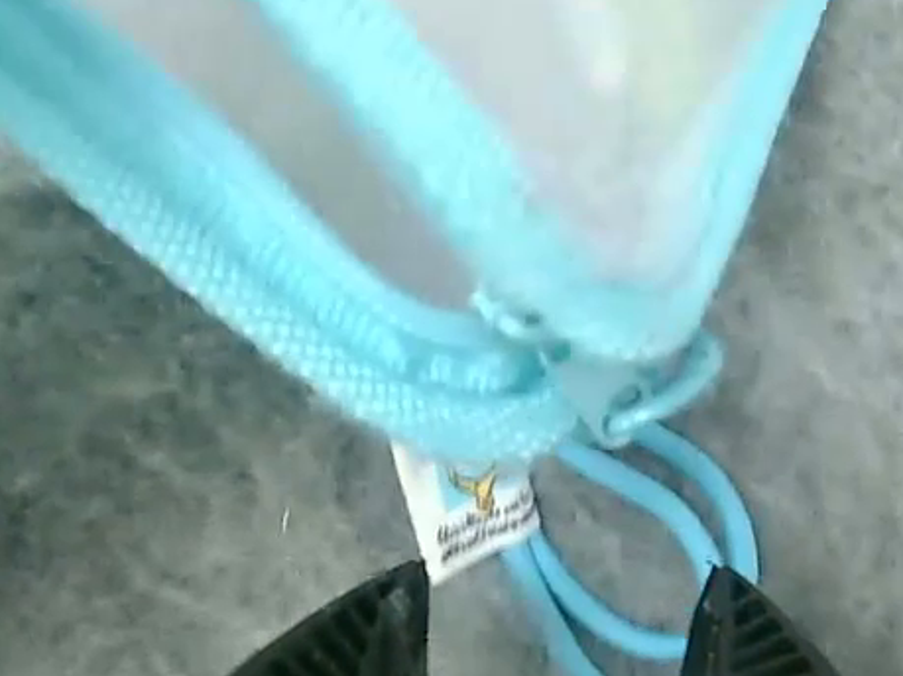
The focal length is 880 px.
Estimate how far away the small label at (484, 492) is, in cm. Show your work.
Actual size ≈ 2.5 cm
Endpoints: (409, 516), (528, 479)
Size in the image = √((528 − 409)² + (516 − 479)²) = 125 px
Depth = focal length × actual size ÷ size in the image = 880 × 2.5 ÷ 125 = 17.6 cm
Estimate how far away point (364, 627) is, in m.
0.116
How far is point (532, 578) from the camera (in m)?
0.178
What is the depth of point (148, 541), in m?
0.168
